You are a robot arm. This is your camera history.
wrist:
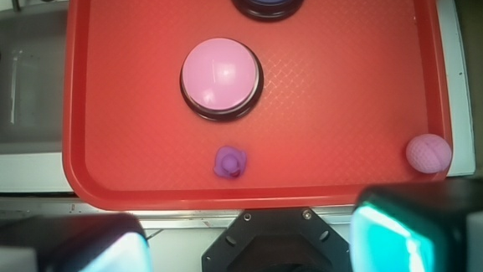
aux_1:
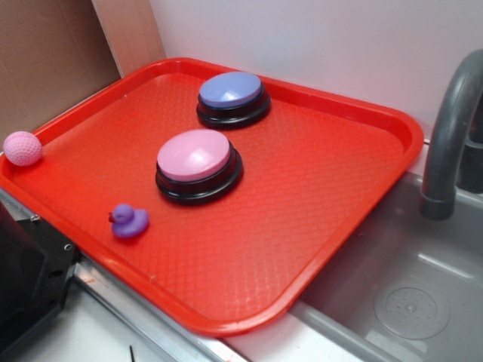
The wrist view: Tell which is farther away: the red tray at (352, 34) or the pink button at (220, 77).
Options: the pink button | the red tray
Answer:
the red tray
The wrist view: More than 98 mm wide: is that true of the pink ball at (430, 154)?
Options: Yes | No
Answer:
No
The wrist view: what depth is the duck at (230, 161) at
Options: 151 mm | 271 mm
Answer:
271 mm
